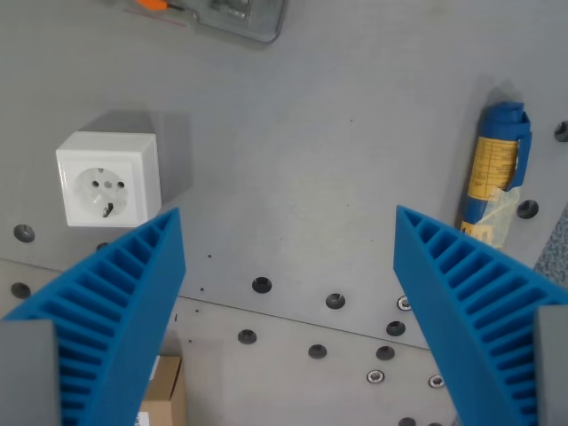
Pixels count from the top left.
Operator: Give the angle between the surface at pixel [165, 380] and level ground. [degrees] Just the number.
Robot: 89
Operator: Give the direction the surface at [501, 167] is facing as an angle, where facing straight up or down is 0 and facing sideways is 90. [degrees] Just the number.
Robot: 12
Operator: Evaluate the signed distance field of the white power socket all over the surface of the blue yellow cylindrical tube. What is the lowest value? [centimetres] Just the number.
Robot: 25
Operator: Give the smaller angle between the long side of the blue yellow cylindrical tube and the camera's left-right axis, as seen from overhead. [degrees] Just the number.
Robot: 86
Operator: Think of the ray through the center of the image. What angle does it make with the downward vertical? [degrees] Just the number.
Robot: 25
